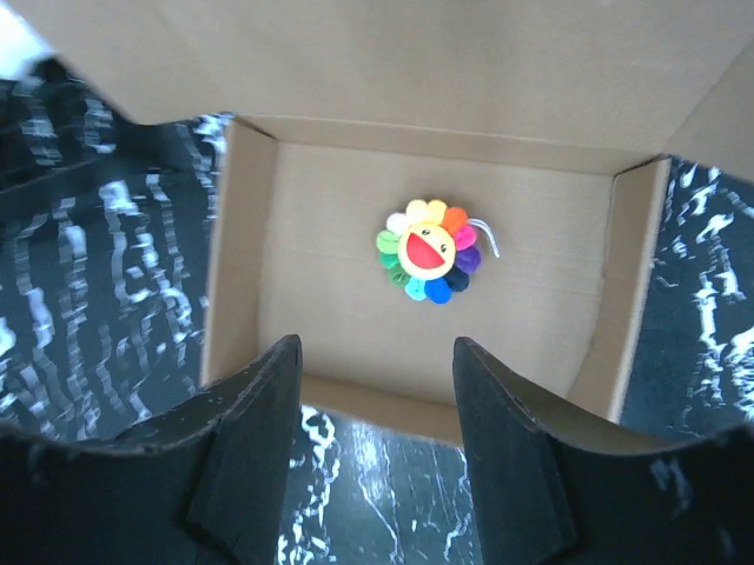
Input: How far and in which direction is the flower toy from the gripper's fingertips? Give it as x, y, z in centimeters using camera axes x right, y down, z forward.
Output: 3.5, -4.1, 16.3
